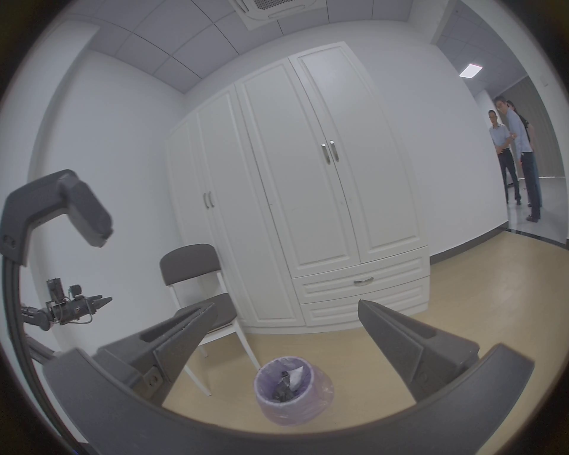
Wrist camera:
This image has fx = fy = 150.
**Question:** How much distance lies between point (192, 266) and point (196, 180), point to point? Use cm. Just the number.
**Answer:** 57.8

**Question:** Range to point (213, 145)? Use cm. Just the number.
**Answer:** 88.0

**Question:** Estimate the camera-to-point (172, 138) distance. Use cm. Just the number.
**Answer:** 97.7

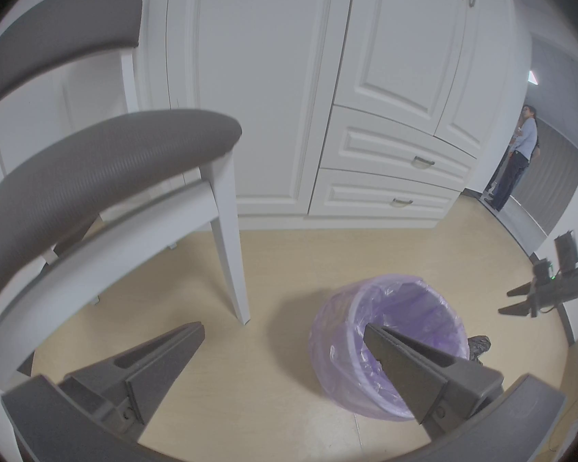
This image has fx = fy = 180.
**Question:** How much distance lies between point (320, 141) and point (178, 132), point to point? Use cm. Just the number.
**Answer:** 43.6

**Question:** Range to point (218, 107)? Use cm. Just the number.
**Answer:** 35.8

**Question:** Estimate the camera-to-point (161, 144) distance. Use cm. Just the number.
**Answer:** 8.6

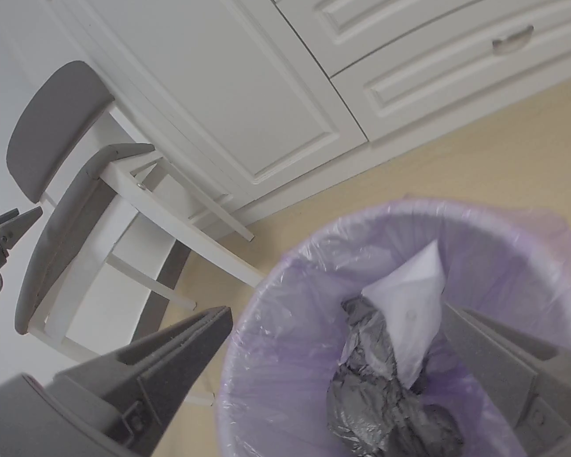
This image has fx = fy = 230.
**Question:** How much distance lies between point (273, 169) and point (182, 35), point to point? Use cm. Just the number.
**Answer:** 39.8

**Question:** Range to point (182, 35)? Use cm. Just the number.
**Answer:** 37.2

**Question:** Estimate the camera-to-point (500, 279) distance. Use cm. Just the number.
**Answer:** 9.3

